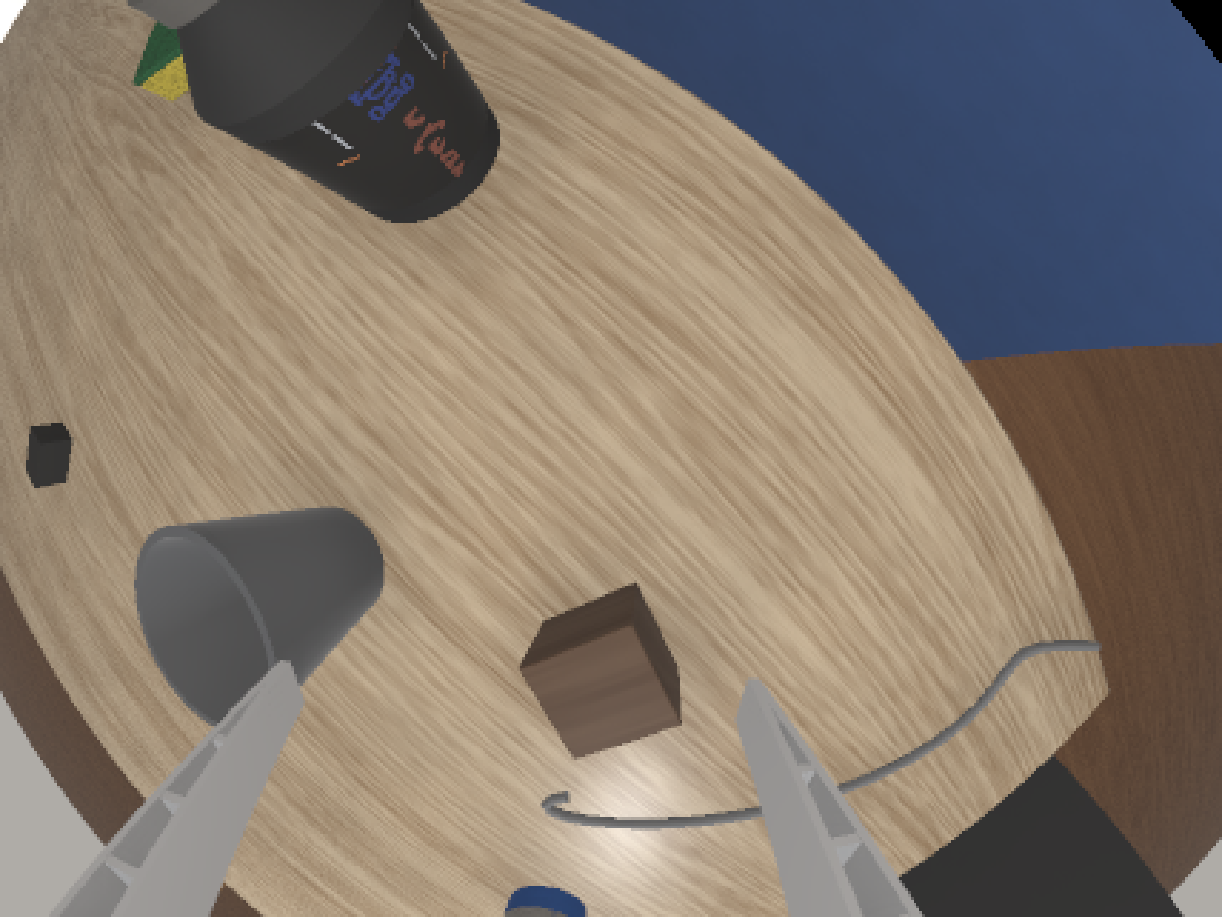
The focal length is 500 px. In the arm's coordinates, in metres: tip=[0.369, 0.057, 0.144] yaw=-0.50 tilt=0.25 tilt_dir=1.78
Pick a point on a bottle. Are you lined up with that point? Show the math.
Bottle: pixel (335, 89)
Spot straight below the gripper: (572, 578)
Offset right in the image ≈ -0.043 m
Offset up in the image ≈ 0.136 m
Image right, in the arm's axes = (cos(yaw), sin(yaw)) = (cos(-0.50), sin(-0.50)) = (0.878, -0.479)
Image up, in the arm's axes = (-sin(yaw), cos(yaw)) = (0.479, 0.878)
Move = offset right × image right + offset up × image up = -0.043 × (0.878, -0.479) + 0.136 × (0.479, 0.878) = (0.027, 0.140) m
New position = tip + move = (0.369, 0.057) + (0.027, 0.140) = (0.396, 0.197) m
Distance to move = √(0.027² + 0.140²) = 0.143 m
Lined up (within 0.02 m)? 0.143 ≥ 0.02, so no
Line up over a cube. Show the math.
Cube: pixel (603, 672)
Spot straight below the gripper: (572, 578)
Offset right in the image ≈ 0.015 m
Offset up in the image ≈ -0.016 m
Image right, in the arm's axes = (cos(yaw), sin(yaw)) = (cos(-0.50), sin(-0.50)) = (0.878, -0.479)
Image up, in the arm's axes = (-sin(yaw), cos(yaw)) = (0.479, 0.878)
Move = offset right × image right + offset up × image up = 0.015 × (0.878, -0.479) + (-0.016) × (0.479, 0.878) = (0.006, -0.021) m
New position = tip + move = (0.369, 0.057) + (0.006, -0.021) = (0.375, 0.036) m
Distance to move = √(0.006² + (-0.021)²) = 0.022 m
Lined up already (within 0.02 m)? 0.022 ≥ 0.02, so no
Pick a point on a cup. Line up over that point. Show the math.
Cup: pixel (281, 584)
Spot straight below the gripper: (572, 578)
Offset right in the image ≈ -0.070 m
Offset up in the image ≈ 0.014 m
Image right, in the arm's axes = (cos(yaw), sin(yaw)) = (cos(-0.50), sin(-0.50)) = (0.878, -0.479)
Image up, in the arm's axes = (-sin(yaw), cos(yaw)) = (0.479, 0.878)
Move = offset right × image right + offset up × image up = -0.070 × (0.878, -0.479) + 0.014 × (0.479, 0.878) = (-0.055, 0.046) m
New position = tip + move = (0.369, 0.057) + (-0.055, 0.046) = (0.314, 0.103) m
Distance to move = √((-0.055)² + 0.046²) = 0.072 m
Lined up already (within 0.02 m)? 0.072 ≥ 0.02, so no
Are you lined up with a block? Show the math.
Block: pixel (47, 455)
Spot straight below the gripper: (572, 578)
Offset right in the image ≈ -0.338 m
Offset up in the image ≈ 0.053 m
Image right, in the arm's axes = (cos(yaw), sin(yaw)) = (cos(-0.50), sin(-0.50)) = (0.878, -0.479)
Image up, in the arm's axes = (-sin(yaw), cos(yaw)) = (0.479, 0.878)
Move = offset right × image right + offset up × image up = -0.338 × (0.878, -0.479) + 0.053 × (0.479, 0.878) = (-0.271, 0.208) m
New position = tip + move = (0.369, 0.057) + (-0.271, 0.208) = (0.098, 0.265) m
Distance to move = √((-0.271)² + 0.208²) = 0.342 m
Lined up (within 0.02 m)? 0.342 ≥ 0.02, so no
